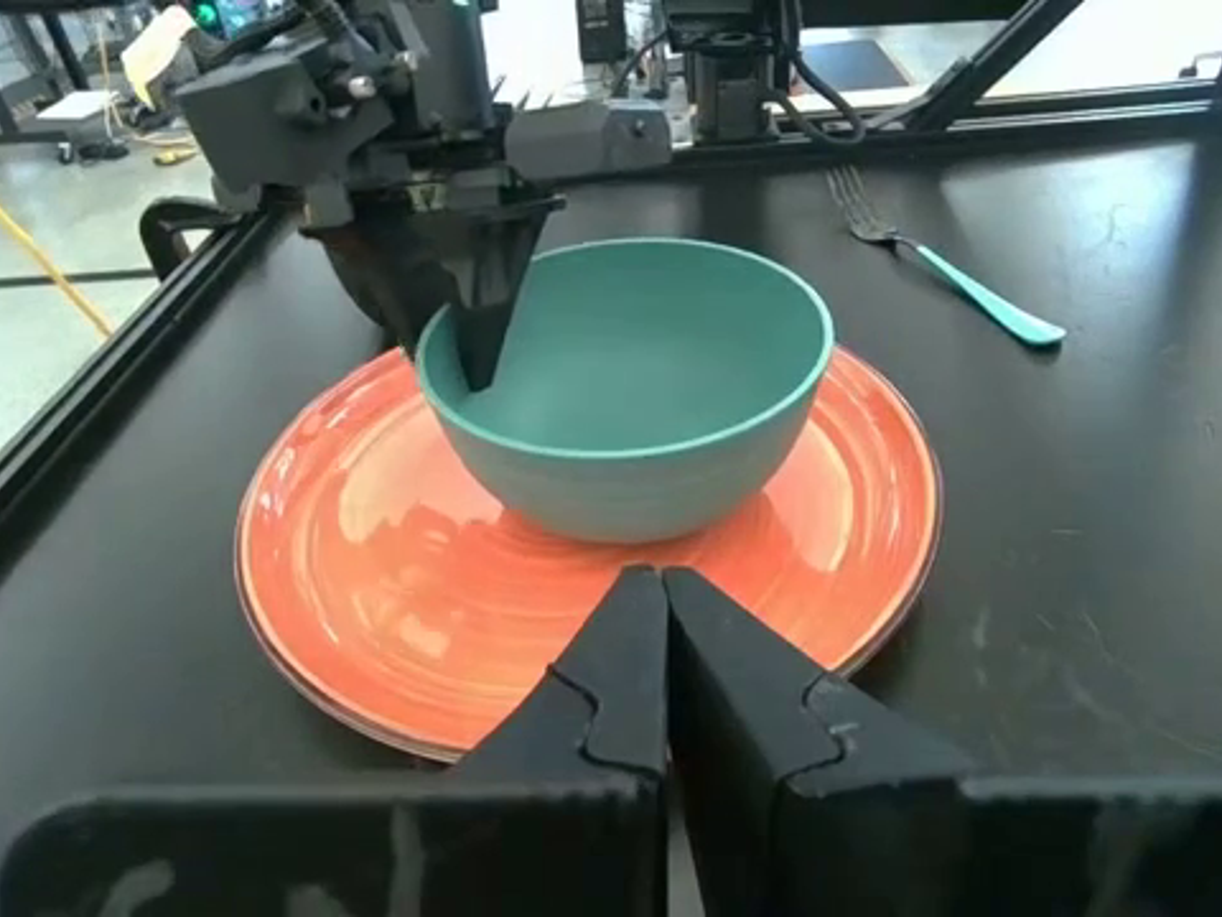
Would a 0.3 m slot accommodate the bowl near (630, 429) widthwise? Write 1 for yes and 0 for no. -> 1
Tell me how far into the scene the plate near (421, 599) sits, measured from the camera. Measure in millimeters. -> 299
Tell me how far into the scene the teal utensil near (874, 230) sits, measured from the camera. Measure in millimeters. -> 509
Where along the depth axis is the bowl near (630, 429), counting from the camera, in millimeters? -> 345
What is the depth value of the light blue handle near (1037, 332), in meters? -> 0.403
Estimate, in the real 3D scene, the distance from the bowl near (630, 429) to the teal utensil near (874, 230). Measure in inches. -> 10.3
